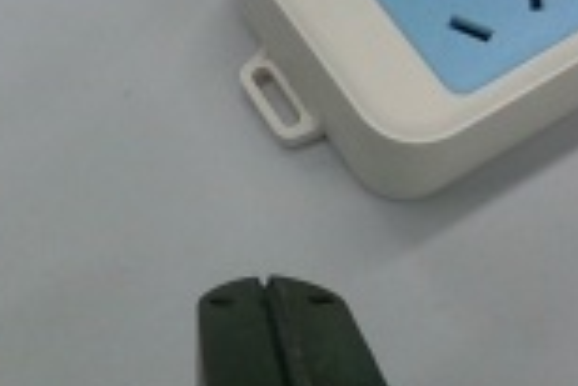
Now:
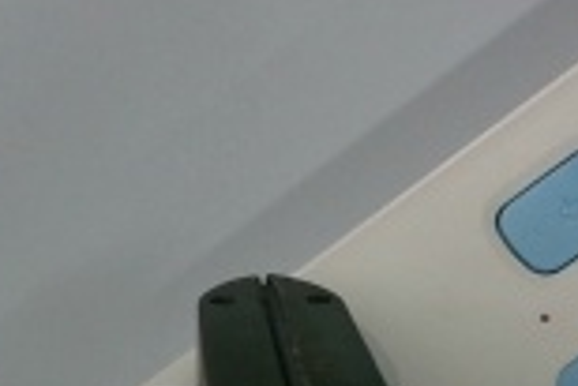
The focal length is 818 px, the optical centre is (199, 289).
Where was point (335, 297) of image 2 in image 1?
on the gripper
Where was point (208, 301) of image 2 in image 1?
on the gripper
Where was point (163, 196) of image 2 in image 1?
out of view
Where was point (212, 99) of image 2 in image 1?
out of view
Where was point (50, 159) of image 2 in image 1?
out of view
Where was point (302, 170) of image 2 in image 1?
out of view
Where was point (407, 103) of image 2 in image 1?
out of view
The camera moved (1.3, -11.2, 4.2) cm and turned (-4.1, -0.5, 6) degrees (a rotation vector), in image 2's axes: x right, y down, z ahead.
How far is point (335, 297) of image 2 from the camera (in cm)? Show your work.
In image 1: it moves with the camera, so can't triangulate
Estimated depth ≈ 11.1 cm
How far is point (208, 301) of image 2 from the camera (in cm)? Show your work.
In image 1: it moves with the camera, so can't triangulate
Estimated depth ≈ 9.9 cm
